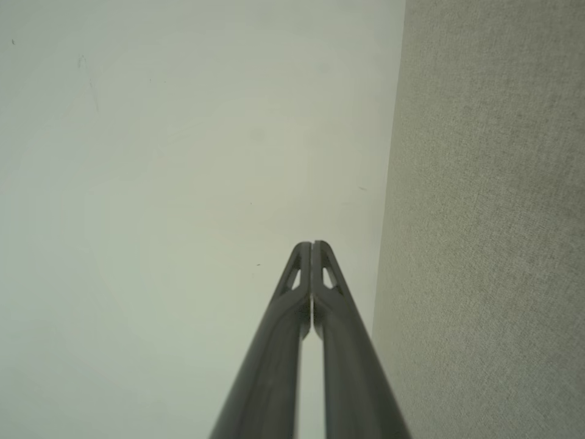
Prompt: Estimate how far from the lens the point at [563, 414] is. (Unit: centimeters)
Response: 13.1

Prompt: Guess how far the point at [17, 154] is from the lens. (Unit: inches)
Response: 18.7

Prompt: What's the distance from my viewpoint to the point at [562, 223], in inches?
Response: 5.3

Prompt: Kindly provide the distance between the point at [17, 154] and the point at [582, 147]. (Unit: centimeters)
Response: 64.8

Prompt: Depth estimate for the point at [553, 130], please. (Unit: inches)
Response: 5.6

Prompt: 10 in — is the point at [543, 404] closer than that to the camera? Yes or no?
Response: yes

